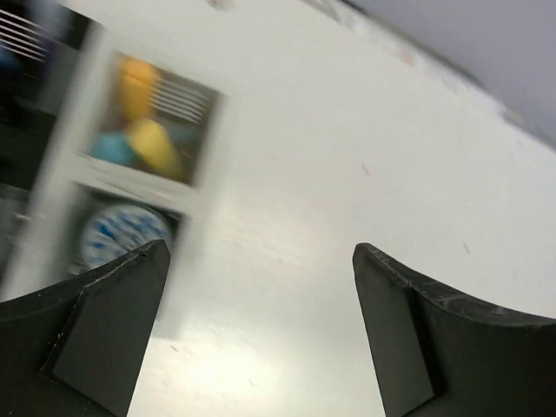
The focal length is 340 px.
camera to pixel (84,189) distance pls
~22.7cm

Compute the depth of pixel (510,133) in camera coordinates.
~53.9cm

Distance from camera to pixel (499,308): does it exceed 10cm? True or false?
False

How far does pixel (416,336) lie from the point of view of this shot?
~8.5cm

